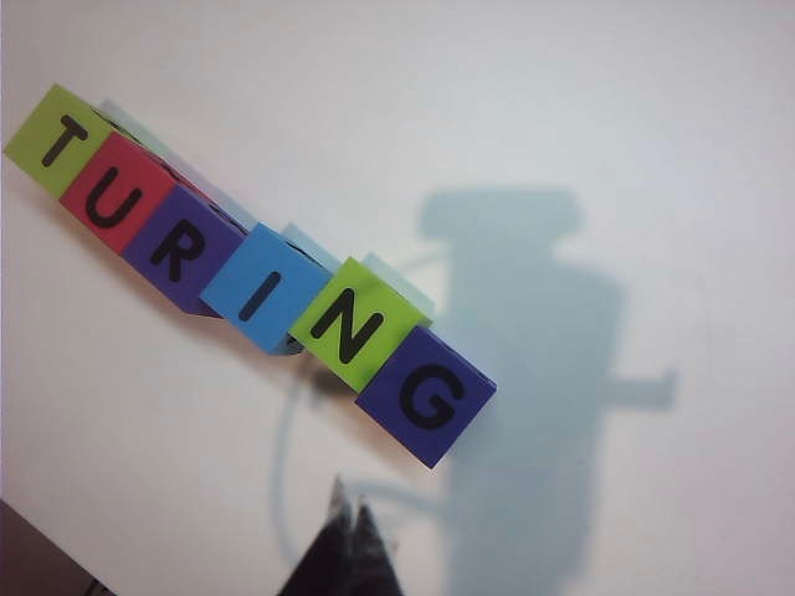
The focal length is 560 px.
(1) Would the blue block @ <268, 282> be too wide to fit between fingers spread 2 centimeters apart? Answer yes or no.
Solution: Yes.
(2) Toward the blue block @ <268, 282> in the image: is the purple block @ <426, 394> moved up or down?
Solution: up
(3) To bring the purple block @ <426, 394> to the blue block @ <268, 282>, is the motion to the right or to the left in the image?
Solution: left
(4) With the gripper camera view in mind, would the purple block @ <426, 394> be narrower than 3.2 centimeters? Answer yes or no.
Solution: No.
